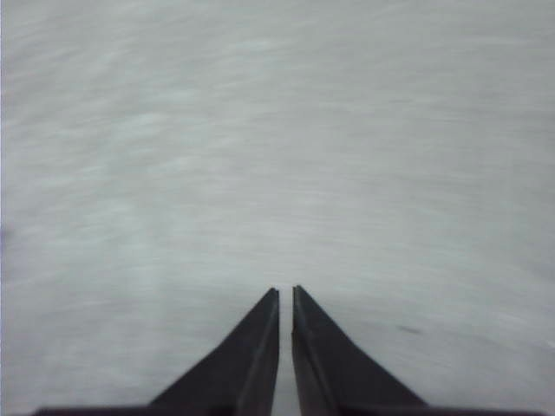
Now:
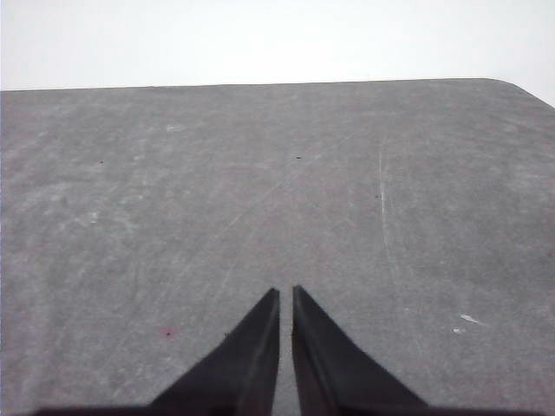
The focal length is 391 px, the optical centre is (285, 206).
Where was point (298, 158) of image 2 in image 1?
[392, 103]
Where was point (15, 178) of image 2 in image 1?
[96, 104]
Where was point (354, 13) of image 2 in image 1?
out of view
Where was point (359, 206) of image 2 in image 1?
[461, 178]
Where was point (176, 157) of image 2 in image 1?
[257, 90]
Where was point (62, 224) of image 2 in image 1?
[151, 169]
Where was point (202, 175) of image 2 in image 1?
[287, 118]
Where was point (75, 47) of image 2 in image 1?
out of view
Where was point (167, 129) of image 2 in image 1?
[245, 49]
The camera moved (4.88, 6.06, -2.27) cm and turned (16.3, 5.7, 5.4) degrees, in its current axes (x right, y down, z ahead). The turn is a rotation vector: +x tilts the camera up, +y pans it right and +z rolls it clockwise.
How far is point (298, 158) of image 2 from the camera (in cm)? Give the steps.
In image 1: (392, 103)
Lens distortion: small
Corrected for the turn = (392, 103) rotated by (-16.3, -5.7, -5.4) degrees = (344, 210)
Disparity in y = 210 - 158 = 52 px
Pixels from centre = 210 - 206 = 4 px
Depth = (focal length × move down - pixels from centre × move ahead) / disparity = (391 × 6.06 - 4 × (-2.27)) / 52 = (2369.46 - (-9.08)) / 52 = 2378.54 / 52 = 45.7 cm
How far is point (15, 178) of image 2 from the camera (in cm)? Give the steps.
In image 1: (96, 104)
Lens distortion: small
Corrected for the turn = (96, 104) rotated by (-16.3, -5.7, -5.4) degrees = (47, 235)
Disparity in y = 235 - 178 = 57 px
Pixels from centre = 235 - 206 = 29 px
Depth = (focal length × move down - pixels from centre × move ahead) / disparity = (391 × 6.06 - 29 × (-2.27)) / 57 = (2369.46 - (-65.83)) / 57 = 2435.29 / 57 = 42.7 cm
